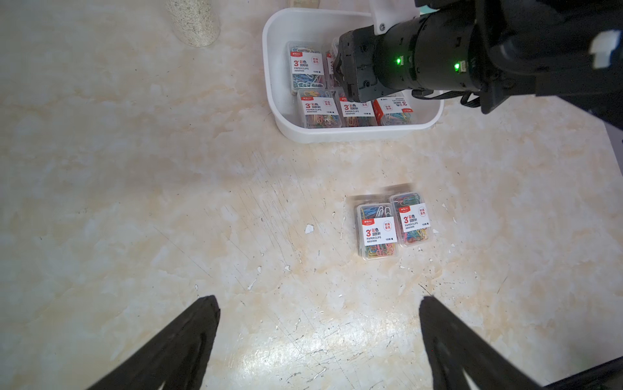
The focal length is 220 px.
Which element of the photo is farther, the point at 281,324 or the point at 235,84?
the point at 235,84

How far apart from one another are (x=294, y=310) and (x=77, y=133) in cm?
33.6

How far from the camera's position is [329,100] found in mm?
300

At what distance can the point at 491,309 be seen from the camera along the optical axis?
32.5 cm

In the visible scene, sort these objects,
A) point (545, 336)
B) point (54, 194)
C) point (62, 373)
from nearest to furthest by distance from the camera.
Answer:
1. point (62, 373)
2. point (54, 194)
3. point (545, 336)

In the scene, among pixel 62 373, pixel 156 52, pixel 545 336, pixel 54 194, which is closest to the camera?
pixel 62 373

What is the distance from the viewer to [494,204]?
357 millimetres

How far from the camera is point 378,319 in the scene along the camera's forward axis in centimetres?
29.3

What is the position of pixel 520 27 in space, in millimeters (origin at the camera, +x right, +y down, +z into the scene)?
(110, -80, 115)

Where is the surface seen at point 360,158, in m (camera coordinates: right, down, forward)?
(0.073, -0.042, 0.331)

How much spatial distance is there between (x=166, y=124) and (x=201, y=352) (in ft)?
0.937

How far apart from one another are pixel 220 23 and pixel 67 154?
0.839ft

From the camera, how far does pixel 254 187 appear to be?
0.294 meters

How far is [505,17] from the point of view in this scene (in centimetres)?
11.9

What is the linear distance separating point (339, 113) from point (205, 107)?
7.30 inches

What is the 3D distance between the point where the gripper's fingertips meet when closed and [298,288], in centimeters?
20.0

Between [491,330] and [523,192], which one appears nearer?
[491,330]

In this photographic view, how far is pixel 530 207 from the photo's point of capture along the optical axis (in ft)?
1.210

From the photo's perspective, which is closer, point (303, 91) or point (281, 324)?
point (281, 324)

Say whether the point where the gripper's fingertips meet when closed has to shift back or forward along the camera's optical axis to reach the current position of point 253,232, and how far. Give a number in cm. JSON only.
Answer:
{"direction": "forward", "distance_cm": 18.8}

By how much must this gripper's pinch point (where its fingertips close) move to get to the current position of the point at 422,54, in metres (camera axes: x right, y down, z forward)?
(0.087, -0.151, 0.079)

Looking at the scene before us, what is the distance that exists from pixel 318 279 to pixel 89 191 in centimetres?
29.5

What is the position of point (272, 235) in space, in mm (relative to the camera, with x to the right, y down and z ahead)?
(-54, 58, 287)

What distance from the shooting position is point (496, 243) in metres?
0.346

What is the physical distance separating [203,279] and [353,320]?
0.196 meters

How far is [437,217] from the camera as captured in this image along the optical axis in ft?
1.100

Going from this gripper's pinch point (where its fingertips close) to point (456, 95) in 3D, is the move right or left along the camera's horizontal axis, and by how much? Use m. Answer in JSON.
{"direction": "right", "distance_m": 0.117}
